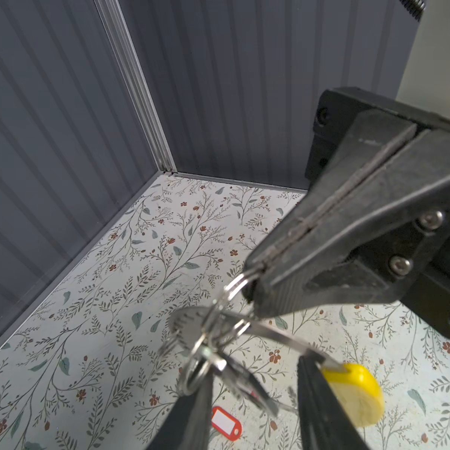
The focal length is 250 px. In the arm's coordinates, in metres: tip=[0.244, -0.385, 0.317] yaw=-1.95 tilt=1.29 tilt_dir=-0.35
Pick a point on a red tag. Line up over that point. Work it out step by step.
Red tag: at (227, 425)
Going straight down, the gripper lands: below the image
Gap right in the image ≈ -0.069 m
Gap up in the image ≈ 0.043 m
Image right, in the arm's axes = (cos(yaw), sin(yaw)) = (cos(-1.95), sin(-1.95)) = (-0.370, -0.929)
Image up, in the arm's axes = (-sin(yaw), cos(yaw)) = (0.929, -0.370)
Move = gap right × image right + gap up × image up = -0.069 × (-0.370, -0.929) + 0.043 × (0.929, -0.370) = (0.065, 0.048) m
Target = tip + move = (0.244, -0.385) + (0.065, 0.048) = (0.309, -0.337) m
Length of the move = √(0.065² + 0.048²) = 0.081 m
Already lined up (within 0.02 m)? 0.081 ≥ 0.02, so no
